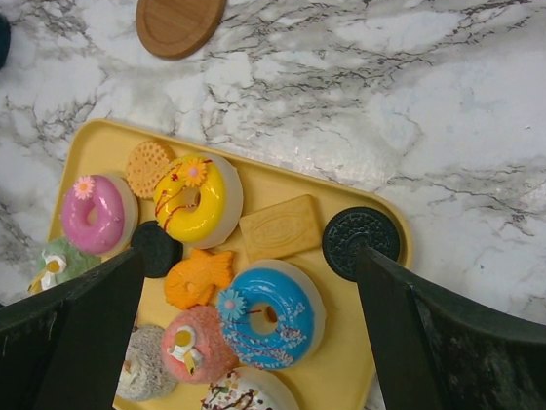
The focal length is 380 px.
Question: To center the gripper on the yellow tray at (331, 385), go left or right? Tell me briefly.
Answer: Right, as far as I can tell.

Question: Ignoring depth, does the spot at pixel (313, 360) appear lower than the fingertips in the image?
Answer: Yes.

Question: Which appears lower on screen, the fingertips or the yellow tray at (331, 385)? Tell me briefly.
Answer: The yellow tray at (331, 385) is lower in the shot.

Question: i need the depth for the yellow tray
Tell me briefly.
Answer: Close to 24.2 cm.

